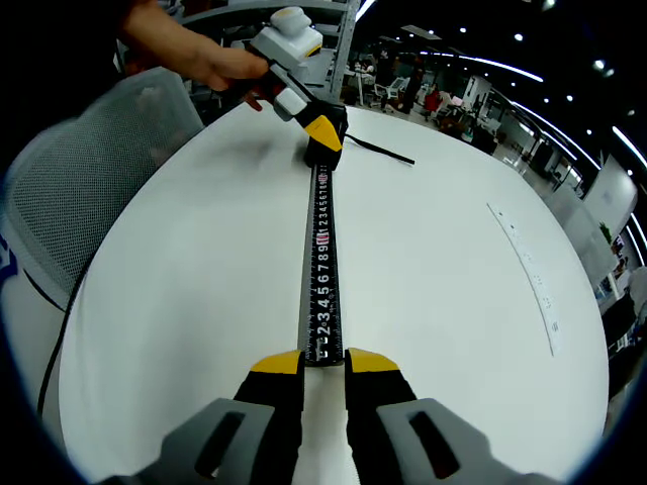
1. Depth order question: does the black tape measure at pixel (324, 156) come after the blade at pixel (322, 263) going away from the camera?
yes
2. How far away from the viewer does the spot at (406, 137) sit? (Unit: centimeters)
roughly 44.9 cm
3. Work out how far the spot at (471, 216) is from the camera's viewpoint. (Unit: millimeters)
roughly 275 mm
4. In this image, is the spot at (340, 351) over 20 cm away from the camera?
no
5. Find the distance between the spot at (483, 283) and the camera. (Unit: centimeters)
roughly 19.4 cm
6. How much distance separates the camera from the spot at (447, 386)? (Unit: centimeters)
roughly 12.2 cm
